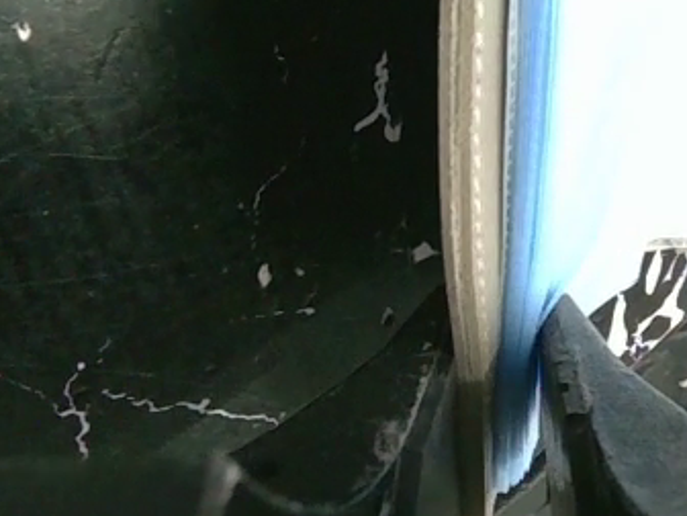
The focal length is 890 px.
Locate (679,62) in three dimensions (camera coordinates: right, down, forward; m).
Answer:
(0.062, -0.036, 0.154)

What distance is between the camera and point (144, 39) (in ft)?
0.352

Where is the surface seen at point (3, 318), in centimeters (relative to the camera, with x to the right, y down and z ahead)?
(-3.9, 0.7, 11.5)

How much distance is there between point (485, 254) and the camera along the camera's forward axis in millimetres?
106

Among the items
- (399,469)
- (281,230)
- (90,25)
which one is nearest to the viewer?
(399,469)

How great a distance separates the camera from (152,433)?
0.141 meters

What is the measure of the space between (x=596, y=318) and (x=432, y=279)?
0.243ft

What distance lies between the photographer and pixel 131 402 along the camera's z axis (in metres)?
0.135

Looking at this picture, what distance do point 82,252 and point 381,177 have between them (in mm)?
48

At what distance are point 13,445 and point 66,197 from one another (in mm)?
35

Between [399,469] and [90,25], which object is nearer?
[399,469]

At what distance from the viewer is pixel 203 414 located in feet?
0.478

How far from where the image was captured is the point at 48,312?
119mm

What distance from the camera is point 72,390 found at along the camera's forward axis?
0.128 metres

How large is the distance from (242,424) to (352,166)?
47 mm

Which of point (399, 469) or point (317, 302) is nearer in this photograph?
point (399, 469)

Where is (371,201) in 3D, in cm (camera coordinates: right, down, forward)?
(0.5, -0.9, 14.6)

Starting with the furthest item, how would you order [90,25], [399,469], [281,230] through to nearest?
[281,230] > [90,25] > [399,469]

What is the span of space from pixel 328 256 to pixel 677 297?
5.83 inches

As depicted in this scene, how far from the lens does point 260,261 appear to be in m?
0.137

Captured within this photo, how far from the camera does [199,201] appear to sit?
124 millimetres

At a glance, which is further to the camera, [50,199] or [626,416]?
[50,199]

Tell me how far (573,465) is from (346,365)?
0.078 metres
